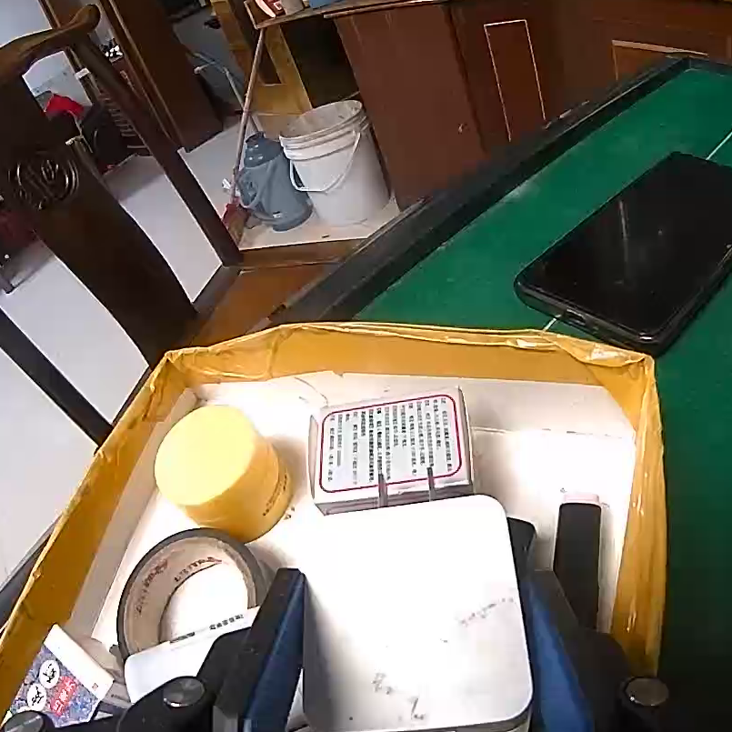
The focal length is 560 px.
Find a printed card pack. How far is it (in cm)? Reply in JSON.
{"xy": [392, 449], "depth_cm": 15.8}
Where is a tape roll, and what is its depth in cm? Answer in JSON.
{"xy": [187, 581], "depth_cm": 18.1}
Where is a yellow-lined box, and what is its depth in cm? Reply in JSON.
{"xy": [410, 345], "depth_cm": 17.1}
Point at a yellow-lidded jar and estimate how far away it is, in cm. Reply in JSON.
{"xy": [219, 472], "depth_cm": 17.0}
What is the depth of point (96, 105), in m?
3.015
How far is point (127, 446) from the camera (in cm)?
19.5
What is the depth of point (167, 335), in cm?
72.2
